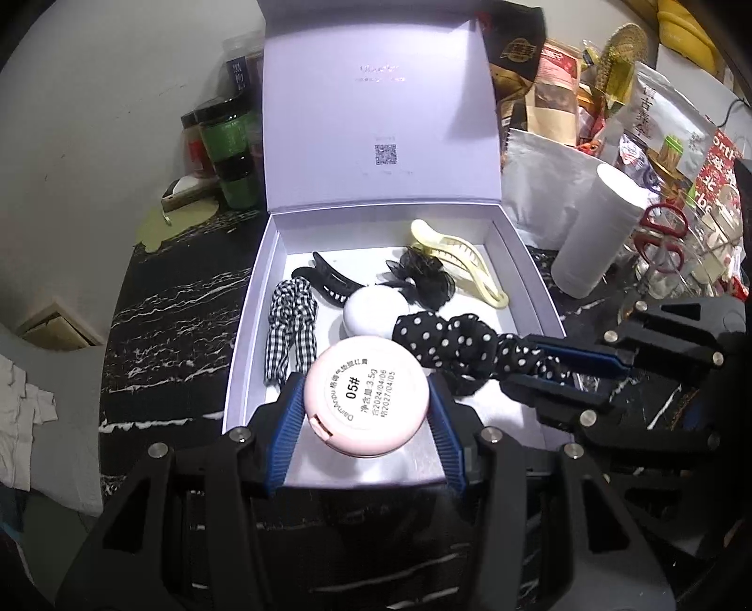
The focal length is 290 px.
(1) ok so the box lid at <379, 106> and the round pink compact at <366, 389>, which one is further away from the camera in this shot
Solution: the box lid
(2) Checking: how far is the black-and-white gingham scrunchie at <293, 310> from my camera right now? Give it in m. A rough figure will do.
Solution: 0.22 m
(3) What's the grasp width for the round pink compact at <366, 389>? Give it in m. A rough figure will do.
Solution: 0.05 m
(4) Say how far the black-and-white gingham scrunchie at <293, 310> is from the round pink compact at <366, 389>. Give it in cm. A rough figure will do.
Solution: 14 cm
